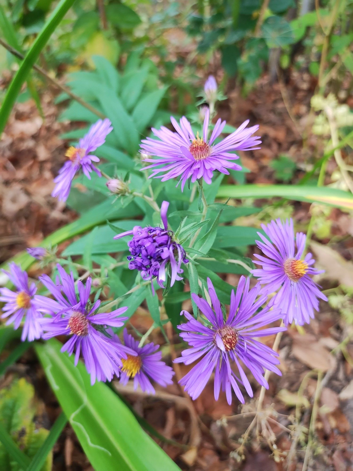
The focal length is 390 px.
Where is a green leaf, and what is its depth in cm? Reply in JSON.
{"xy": [193, 284], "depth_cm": 13.5}
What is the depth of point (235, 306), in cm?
13.4
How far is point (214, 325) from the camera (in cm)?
13.6
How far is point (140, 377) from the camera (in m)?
0.167
